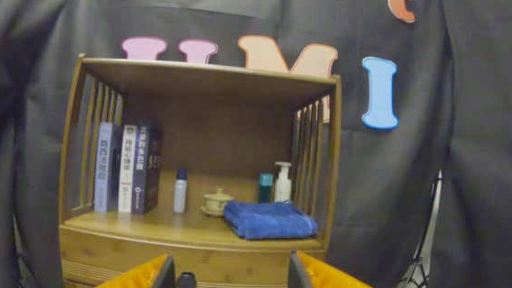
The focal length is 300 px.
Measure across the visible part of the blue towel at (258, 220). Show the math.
Actual size ≈ 19.3 cm
Endpoints: (227, 220), (314, 221)
Apparent size = sqrt((314 - 227)^2 + (221 - 220)^2) = 87 px
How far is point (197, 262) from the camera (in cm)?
53.6
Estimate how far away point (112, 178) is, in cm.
72.0
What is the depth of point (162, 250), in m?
0.530
